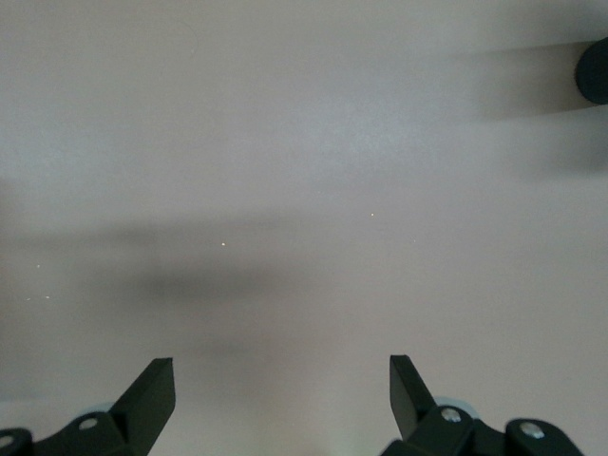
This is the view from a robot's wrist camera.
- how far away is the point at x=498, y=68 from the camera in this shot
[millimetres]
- About 556 mm.
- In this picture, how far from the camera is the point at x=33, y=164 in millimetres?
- 582 mm, roughly.
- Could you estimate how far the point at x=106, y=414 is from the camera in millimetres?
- Depth: 108 mm.
